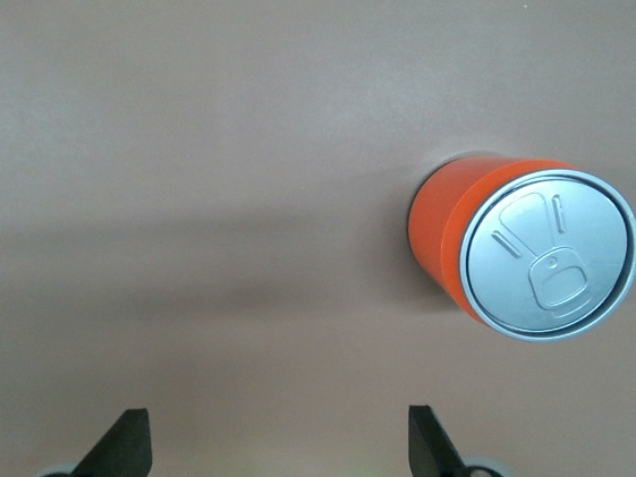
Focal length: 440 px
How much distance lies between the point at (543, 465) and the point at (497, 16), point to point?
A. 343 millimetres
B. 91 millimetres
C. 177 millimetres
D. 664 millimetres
D
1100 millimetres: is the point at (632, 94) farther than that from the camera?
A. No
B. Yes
A
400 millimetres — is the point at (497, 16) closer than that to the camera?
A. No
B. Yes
A
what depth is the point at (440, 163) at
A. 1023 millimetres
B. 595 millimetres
B
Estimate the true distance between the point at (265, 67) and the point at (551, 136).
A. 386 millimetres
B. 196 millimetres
A
